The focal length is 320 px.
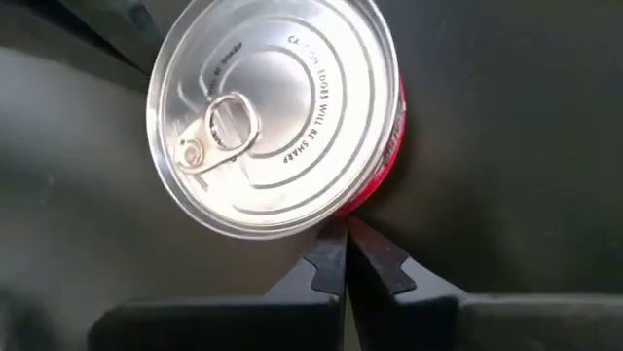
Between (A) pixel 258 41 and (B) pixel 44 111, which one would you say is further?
(B) pixel 44 111

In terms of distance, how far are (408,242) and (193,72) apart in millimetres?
94

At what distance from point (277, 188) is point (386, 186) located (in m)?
0.041

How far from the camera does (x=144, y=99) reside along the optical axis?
0.160 m

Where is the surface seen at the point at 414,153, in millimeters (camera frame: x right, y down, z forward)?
(35, -8, 112)

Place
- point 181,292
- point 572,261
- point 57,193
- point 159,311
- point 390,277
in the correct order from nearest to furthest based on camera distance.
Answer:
1. point 159,311
2. point 390,277
3. point 572,261
4. point 181,292
5. point 57,193

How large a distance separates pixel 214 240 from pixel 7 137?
0.172 meters

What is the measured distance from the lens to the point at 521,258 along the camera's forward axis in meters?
0.099

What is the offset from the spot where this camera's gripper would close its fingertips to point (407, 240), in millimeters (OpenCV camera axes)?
(22, 4, 2)

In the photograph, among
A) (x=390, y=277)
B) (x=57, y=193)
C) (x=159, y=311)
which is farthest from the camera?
(x=57, y=193)

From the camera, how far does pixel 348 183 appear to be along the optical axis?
0.091 m

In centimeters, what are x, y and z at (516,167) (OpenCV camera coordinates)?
(6.4, -0.3, 10.1)

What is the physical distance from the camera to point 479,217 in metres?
0.104

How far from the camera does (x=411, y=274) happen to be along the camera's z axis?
0.066 metres

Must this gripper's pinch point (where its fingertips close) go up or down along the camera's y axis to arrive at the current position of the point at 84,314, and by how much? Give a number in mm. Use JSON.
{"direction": "down", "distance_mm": 54}

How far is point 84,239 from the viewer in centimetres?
16.9

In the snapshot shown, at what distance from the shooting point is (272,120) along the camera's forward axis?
9.8 centimetres

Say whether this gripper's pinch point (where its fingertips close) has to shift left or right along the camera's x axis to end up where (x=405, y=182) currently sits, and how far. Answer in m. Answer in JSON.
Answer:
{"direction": "right", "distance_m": 0.021}

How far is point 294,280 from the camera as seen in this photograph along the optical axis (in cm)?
6.3

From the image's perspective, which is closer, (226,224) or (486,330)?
(486,330)

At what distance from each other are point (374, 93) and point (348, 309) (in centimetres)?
7.6

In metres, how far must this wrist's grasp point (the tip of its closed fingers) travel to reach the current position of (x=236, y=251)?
0.053

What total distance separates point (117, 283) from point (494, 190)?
0.175 meters

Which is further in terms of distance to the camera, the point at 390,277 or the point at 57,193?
the point at 57,193

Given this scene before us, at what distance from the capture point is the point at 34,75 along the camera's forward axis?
0.194m

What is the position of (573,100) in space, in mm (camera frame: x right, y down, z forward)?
(79, -23, 96)
